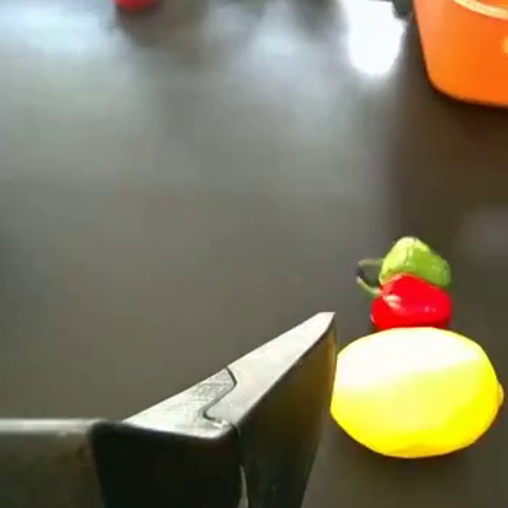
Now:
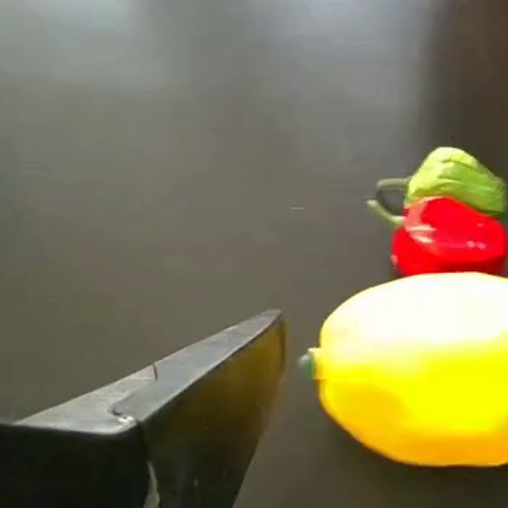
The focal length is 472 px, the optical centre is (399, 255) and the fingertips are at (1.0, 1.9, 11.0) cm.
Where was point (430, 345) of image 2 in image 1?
[403, 375]
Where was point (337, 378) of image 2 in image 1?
[340, 397]
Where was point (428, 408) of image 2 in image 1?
[401, 413]
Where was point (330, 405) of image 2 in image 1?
[335, 415]
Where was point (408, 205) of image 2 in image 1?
[383, 281]
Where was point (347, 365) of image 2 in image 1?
[350, 387]
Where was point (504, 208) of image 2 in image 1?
[448, 282]
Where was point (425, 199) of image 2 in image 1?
[395, 277]
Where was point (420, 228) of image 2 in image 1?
[392, 298]
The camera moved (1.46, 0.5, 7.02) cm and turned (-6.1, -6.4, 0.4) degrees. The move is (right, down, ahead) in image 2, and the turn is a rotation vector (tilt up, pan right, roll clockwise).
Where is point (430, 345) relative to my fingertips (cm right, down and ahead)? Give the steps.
Same point in image 1: (403, 375)
Lens distortion: small
Without the rotation = (403, 375) rotated by (6.1, 6.4, -0.4) degrees = (456, 323)
Disparity in x = 456 - 430 = 26 px
Pixels from centre = 456 - 399 = 57 px
Depth = (focal length * move right - pixels from centre * move ahead) / disparity = (472 * 1.46 - 57 * 7.02) / 26 = (689.12 - 400.14) / 26 = 288.98 / 26 = 11.1 cm
Right of the camera = (x - centre x) * depth / focal length = (430 - 399) * 11.1 / 472 = 0.7 cm
Down from the camera = (y - centre y) * depth / focal length = (345 - 255) * 11.1 / 472 = 2.1 cm
Offset = (right, down, depth) - fingertips = (0.7, 2.1, 11.1) - (1.0, 1.9, 11.0) = (-0.3, 0.2, 0.1) cm
Between the fingers? yes
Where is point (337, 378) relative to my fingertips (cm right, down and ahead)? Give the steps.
Same point in image 1: (340, 397)
Lens distortion: small
Without the rotation = (340, 397) rotated by (6.1, 6.4, -0.4) degrees = (395, 343)
Disparity in x = 395 - 337 = 58 px
Pixels from centre = 395 - 399 = -4 px
Depth = (focal length * move right - pixels from centre * move ahead) / disparity = (472 * 1.46 - (-4) * 7.02) / 58 = (689.12 - (-28.08)) / 58 = 717.2 / 58 = 12.4 cm
Right of the camera = (x - centre x) * depth / focal length = (337 - 399) * 12.4 / 472 = -1.6 cm
Down from the camera = (y - centre y) * depth / focal length = (378 - 255) * 12.4 / 472 = 3.2 cm
Offset = (right, down, depth) - fingertips = (-1.6, 3.2, 12.4) - (1.0, 1.9, 11.0) = (-2.6, 1.3, 1.4) cm
Between the fingers? maybe
